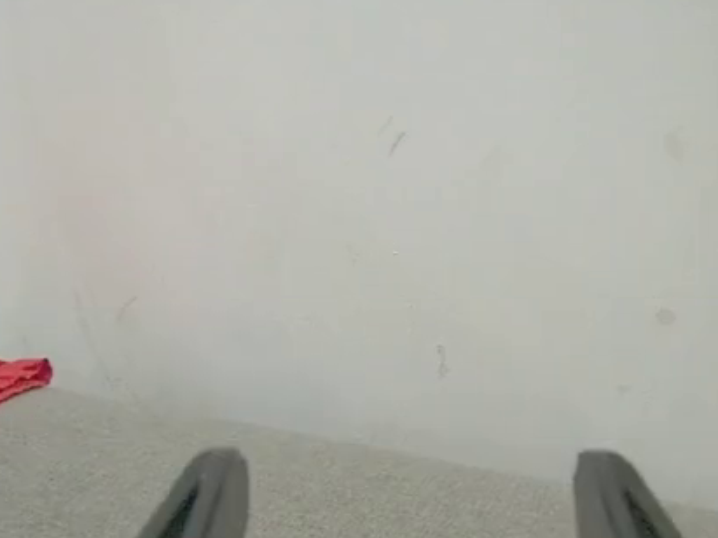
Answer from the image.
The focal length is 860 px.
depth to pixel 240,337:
22 inches
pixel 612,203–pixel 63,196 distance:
14 inches
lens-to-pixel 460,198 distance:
19 inches
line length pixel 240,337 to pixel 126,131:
6 inches
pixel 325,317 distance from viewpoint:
21 inches
